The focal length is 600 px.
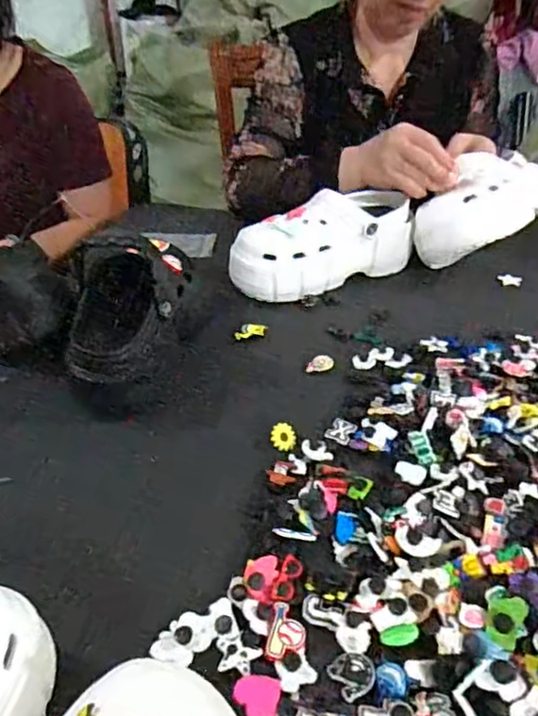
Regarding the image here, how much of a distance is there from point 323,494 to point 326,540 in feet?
0.12

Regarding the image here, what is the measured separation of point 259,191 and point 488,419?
0.48 meters

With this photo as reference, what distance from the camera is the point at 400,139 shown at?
0.70 m

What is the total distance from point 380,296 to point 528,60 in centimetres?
181.6

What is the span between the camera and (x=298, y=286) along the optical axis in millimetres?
701

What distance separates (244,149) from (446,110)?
333mm

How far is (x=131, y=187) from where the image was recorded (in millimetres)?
1352

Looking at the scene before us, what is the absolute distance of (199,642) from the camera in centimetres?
36.6

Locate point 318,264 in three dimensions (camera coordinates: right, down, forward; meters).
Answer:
(0.058, -0.109, 0.701)

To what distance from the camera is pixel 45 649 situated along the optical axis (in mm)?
330

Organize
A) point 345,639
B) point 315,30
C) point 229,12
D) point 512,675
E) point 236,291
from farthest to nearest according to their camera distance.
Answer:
point 229,12 > point 315,30 > point 236,291 > point 345,639 > point 512,675

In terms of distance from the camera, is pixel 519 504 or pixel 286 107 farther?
pixel 286 107

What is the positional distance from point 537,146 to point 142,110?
1.40m

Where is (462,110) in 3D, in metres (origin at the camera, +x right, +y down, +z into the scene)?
(0.302, -0.386, 0.941)

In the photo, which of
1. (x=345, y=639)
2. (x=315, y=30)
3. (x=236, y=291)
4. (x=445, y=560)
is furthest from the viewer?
(x=315, y=30)

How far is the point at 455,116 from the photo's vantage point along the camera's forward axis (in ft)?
3.10

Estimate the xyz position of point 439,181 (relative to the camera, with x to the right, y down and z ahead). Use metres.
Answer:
(0.204, -0.211, 0.720)

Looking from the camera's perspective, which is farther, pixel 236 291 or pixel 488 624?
pixel 236 291

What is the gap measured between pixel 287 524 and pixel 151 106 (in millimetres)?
1938

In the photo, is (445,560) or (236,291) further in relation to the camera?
(236,291)

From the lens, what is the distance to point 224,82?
1.28 meters

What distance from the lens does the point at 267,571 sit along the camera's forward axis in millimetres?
396

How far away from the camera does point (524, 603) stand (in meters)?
0.35
